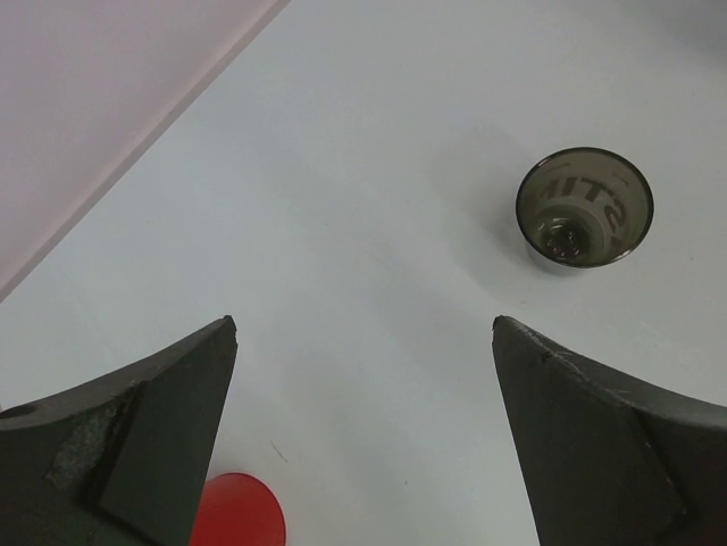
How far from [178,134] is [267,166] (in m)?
0.14

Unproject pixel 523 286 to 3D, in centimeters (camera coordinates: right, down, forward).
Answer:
(14.0, 0.9, 39.7)

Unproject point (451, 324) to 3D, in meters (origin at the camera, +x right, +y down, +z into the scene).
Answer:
(0.077, 0.044, 0.406)

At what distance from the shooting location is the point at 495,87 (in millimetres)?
443

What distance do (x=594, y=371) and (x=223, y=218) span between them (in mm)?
459

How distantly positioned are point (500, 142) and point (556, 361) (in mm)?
371

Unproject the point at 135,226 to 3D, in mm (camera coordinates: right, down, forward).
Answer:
(-276, -59, 525)

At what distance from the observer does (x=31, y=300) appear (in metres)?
0.54

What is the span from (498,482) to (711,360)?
196 mm

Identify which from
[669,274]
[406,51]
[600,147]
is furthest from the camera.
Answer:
[406,51]

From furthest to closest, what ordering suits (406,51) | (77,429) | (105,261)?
1. (105,261)
2. (406,51)
3. (77,429)

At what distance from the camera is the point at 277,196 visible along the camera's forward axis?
18.99 inches

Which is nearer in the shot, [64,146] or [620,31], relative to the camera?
[620,31]

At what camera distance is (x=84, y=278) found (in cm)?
52.9

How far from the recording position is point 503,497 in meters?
0.37

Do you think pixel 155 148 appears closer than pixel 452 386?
No

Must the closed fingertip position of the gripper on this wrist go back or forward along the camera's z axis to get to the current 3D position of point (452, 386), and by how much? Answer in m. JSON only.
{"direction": "forward", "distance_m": 0.246}

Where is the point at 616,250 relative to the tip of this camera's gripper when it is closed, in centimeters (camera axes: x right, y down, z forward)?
(18.6, -3.7, 17.7)

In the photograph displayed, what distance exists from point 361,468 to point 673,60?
46.8cm

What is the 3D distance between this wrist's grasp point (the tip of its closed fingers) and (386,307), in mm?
277

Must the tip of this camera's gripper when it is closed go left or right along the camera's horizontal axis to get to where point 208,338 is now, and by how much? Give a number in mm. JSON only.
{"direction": "left", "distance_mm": 43}

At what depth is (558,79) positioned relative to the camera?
1.405 feet

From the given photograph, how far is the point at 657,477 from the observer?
0.216 ft

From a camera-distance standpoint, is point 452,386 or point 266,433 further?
point 266,433

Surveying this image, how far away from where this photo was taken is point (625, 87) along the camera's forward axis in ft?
1.34

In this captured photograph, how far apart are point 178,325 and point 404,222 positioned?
0.878 feet

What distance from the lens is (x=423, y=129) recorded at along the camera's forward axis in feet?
1.49
